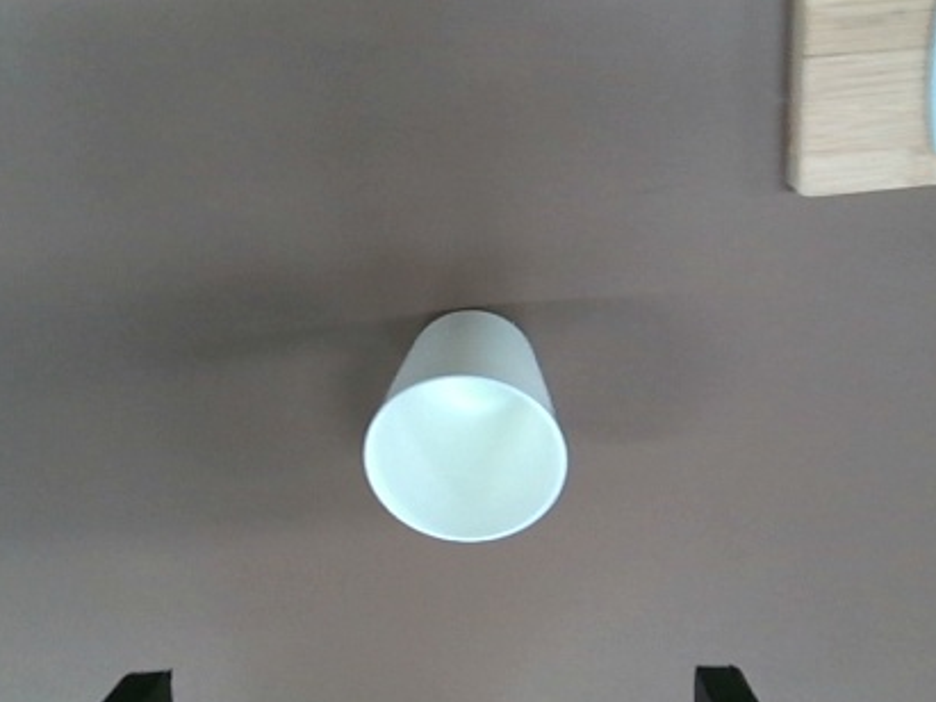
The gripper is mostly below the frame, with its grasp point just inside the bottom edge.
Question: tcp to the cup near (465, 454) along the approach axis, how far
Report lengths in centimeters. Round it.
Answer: 23

